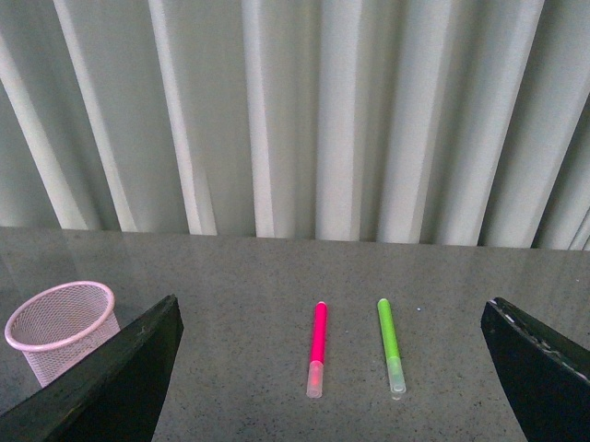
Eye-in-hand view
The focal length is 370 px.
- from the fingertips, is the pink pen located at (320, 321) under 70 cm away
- Yes.
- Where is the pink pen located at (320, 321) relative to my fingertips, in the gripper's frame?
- Right: 2.2 cm, down: 26.1 cm, forward: 25.7 cm.
